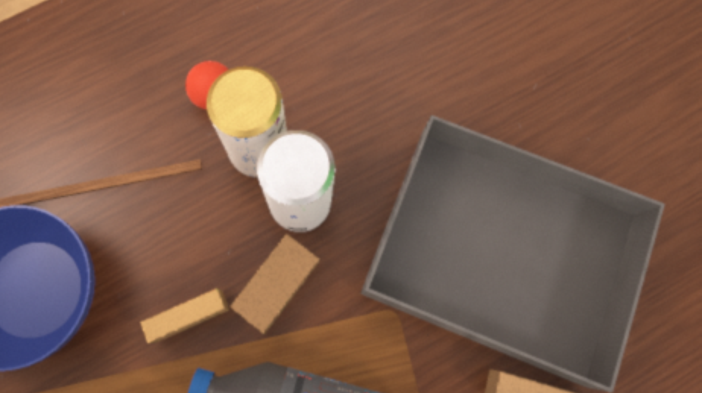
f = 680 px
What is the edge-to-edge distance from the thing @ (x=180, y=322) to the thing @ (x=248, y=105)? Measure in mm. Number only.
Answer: 100
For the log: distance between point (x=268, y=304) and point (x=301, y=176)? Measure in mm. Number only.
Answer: 137
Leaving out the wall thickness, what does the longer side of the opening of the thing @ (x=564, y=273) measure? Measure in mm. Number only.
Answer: 191
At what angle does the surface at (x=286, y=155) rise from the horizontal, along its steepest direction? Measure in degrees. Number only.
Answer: 0
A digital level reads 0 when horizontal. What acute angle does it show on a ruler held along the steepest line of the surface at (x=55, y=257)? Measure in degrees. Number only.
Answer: 1
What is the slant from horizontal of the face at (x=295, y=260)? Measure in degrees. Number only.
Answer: 0
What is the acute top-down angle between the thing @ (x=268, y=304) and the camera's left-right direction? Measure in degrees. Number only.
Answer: 53
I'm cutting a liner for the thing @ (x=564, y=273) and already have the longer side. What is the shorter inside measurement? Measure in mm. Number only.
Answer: 147
